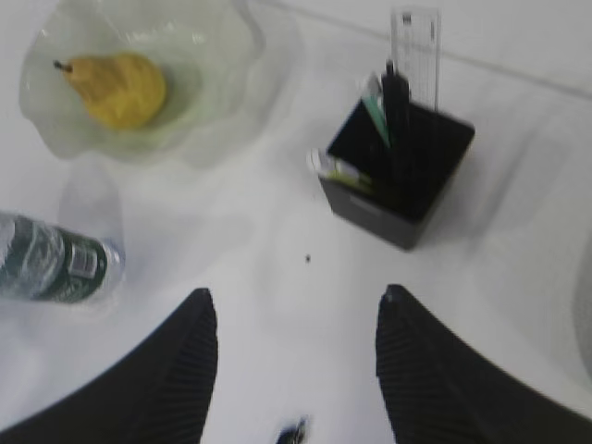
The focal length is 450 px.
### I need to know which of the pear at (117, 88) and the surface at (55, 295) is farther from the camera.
pear at (117, 88)

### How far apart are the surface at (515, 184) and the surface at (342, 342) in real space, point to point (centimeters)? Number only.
18.4

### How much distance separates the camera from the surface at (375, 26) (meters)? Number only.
0.435

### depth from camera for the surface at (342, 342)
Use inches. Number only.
13.8

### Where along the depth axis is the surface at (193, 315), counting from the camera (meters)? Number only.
0.098

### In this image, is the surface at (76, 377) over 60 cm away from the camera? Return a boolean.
false

